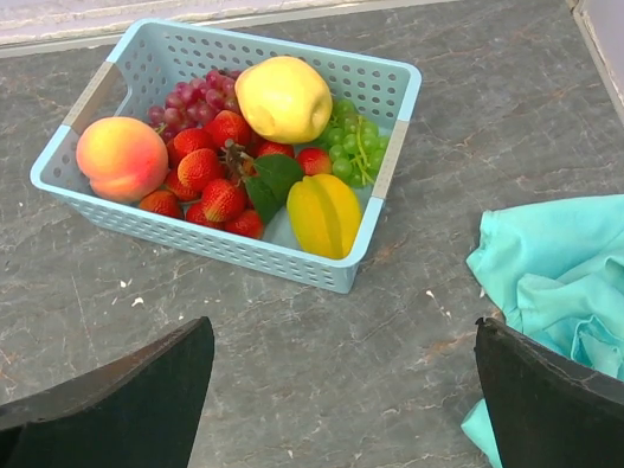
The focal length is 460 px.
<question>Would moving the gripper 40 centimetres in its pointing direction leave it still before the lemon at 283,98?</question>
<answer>nope</answer>
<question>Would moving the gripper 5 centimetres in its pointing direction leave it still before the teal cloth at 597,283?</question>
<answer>yep</answer>
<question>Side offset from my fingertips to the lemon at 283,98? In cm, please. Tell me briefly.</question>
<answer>Laterally, the lemon at 283,98 lies away from the gripper tips by 5.2 centimetres left.</answer>
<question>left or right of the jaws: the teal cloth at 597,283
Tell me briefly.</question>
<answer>To reach the teal cloth at 597,283, the hand has to go right.</answer>
